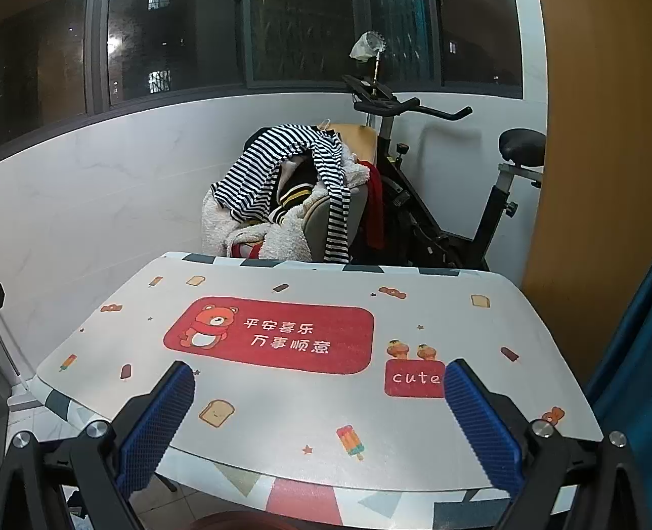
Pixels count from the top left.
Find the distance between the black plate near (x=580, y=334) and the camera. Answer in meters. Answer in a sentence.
I can't see the black plate here.
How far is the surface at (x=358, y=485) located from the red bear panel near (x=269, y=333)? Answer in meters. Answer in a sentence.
The red bear panel near (x=269, y=333) lies at a distance from the surface at (x=358, y=485) of about 0.312 m.
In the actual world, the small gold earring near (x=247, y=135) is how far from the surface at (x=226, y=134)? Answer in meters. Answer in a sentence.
I can't spot any small gold earring.
